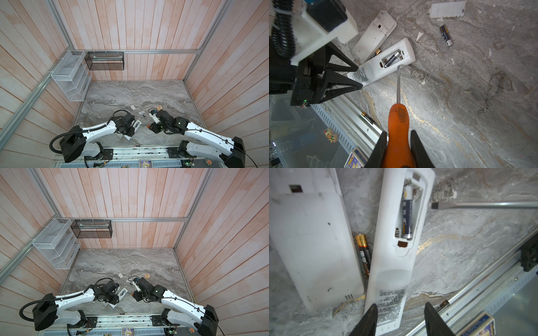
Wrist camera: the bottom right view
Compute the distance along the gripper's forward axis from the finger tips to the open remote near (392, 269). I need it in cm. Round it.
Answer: Roughly 2 centimetres ahead of the tips.
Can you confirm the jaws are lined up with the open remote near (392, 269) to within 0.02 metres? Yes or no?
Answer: No
